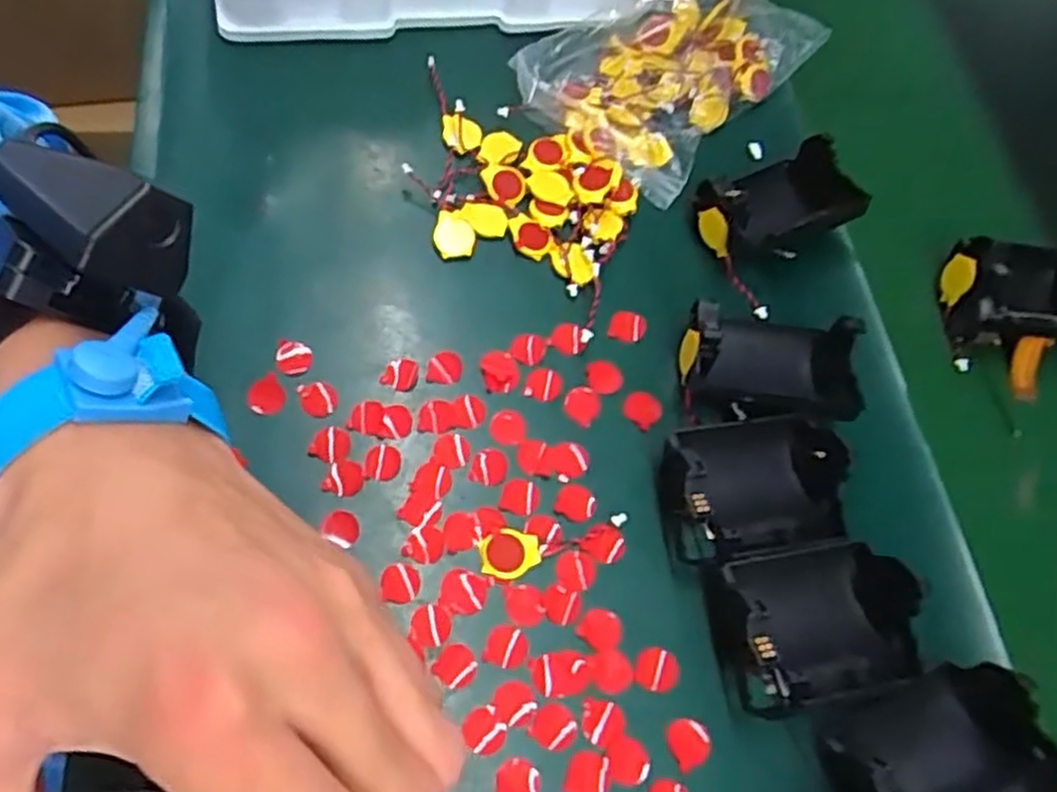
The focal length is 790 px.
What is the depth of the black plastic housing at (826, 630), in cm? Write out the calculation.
Edge pixels: (706, 605), (921, 605)
Actual span ≈ 8.2 cm
Span in pixels = 921 − 706 = 215 px
Depth = focal length × actual span / span in pixels = 790 × 8.2 / 215 = 30.1 cm
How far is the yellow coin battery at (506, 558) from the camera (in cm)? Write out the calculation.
Edge pixels: (477, 552), (543, 552)
Actual span ≈ 2.7 cm
Span in pixels = 543 − 477 = 66 px
Depth = focal length × actual span / span in pixels = 790 × 2.7 / 66 = 32.3 cm
